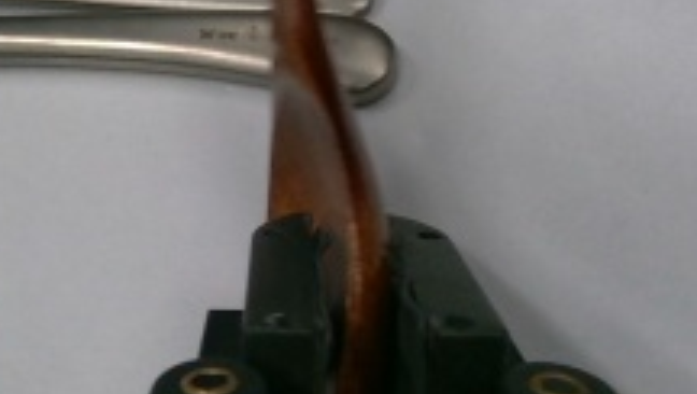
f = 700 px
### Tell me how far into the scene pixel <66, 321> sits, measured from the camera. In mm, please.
120 millimeters

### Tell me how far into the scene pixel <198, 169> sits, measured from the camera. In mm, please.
133 millimeters

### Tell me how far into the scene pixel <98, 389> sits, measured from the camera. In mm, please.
114 millimeters

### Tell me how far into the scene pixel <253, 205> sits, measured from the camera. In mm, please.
128 millimeters

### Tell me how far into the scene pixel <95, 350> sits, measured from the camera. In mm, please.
117 millimeters

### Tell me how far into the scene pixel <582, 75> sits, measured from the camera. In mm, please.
134 millimeters

